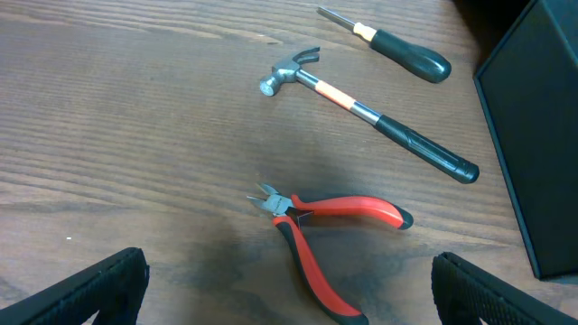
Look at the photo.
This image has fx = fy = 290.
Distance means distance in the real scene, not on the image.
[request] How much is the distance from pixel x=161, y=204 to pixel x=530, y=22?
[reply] roughly 29.2 centimetres
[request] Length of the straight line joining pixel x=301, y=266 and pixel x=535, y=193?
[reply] roughly 16.2 centimetres
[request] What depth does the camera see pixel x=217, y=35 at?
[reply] roughly 29.1 centimetres
